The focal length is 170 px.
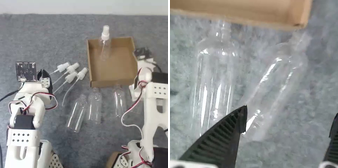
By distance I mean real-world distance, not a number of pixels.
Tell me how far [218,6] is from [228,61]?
5.6 cm

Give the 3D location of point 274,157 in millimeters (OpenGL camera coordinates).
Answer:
(25, -92, -209)

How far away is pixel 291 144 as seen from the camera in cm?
20.5

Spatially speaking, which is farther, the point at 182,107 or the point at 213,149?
the point at 182,107

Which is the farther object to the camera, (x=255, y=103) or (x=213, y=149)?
(x=255, y=103)

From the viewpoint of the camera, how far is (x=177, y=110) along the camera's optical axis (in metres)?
0.200

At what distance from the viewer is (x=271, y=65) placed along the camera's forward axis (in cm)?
18.3

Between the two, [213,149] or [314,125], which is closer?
[213,149]

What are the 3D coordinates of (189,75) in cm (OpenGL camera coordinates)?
(-7.0, 1.0, -18.9)

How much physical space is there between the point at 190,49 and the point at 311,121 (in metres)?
0.158

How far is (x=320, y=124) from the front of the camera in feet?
0.647

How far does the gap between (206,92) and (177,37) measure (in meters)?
0.065

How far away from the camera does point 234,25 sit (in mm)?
175

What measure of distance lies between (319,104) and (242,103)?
0.090 metres

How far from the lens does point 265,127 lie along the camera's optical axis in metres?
0.200

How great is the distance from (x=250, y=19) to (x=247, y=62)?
1.71 inches

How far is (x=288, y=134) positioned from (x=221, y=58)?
0.390ft

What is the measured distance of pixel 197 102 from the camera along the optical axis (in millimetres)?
196

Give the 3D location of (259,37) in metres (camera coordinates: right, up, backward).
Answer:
(0.005, 0.049, -0.177)

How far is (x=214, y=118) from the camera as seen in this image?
200mm

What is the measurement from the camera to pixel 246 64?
0.184 m
